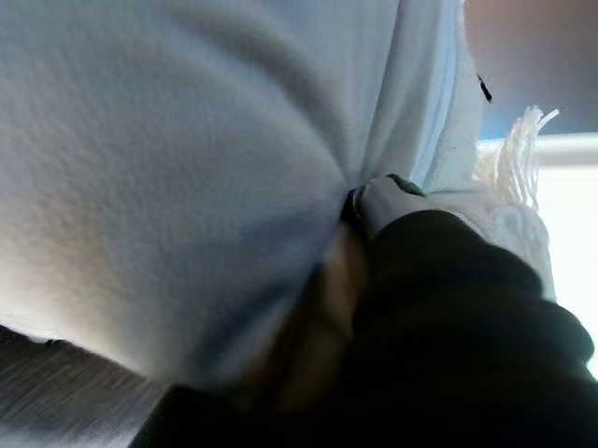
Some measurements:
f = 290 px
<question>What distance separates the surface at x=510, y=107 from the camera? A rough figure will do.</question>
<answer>0.59 m.</answer>
